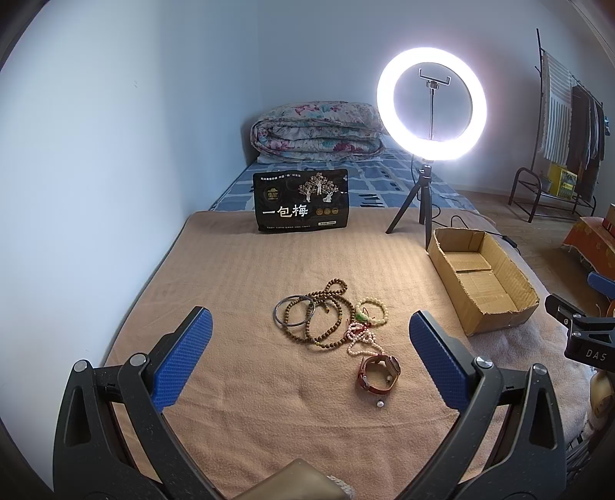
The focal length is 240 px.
**Question:** What is the depth value of the tripod @ [431, 112]?
**Answer:** 40.8 cm

**Question:** Depth to the tan blanket @ [238, 277], please.
**Answer:** 46.8 cm

**Question:** What is the distance between the camera and the black snack bag @ [302, 202]?
**Answer:** 58.1 cm

**Question:** In this picture, how far from the camera is the rolled quilt @ [317, 131]?
**Answer:** 113.6 cm

**Question:** Camera-to-loose pearl @ [379, 404] range?
**Answer:** 24.6 cm

**Question:** Checking: how far is the red leather watch @ [379, 375] from my camera right now?
**Answer:** 28.6 cm

